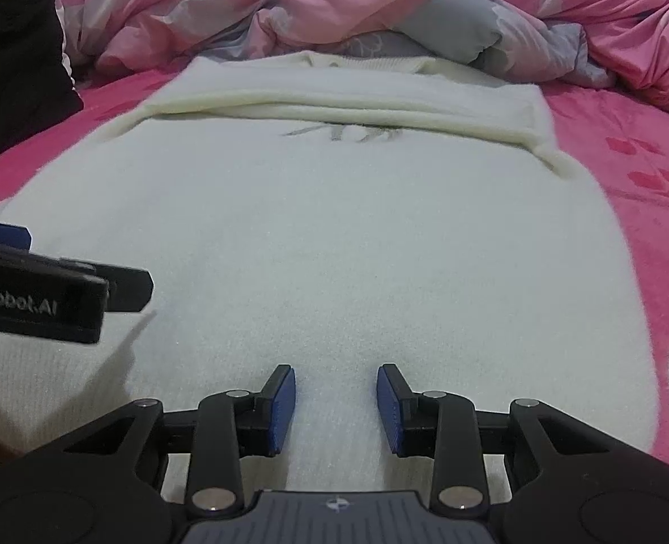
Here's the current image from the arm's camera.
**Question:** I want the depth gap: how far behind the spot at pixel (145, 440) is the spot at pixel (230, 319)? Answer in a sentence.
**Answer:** The spot at pixel (230, 319) sits deeper in the scene than the spot at pixel (145, 440), by 108 millimetres.

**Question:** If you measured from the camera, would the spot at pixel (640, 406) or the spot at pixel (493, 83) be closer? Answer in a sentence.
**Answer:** In the comparison between the spot at pixel (640, 406) and the spot at pixel (493, 83), the closer to the camera is the spot at pixel (640, 406).

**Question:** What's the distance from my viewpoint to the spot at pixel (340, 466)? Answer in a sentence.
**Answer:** The spot at pixel (340, 466) is at a depth of 133 millimetres.

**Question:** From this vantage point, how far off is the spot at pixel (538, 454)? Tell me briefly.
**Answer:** The spot at pixel (538, 454) sits 65 millimetres from the camera.

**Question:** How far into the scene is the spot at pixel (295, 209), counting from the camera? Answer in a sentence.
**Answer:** The camera is separated from the spot at pixel (295, 209) by 243 millimetres.

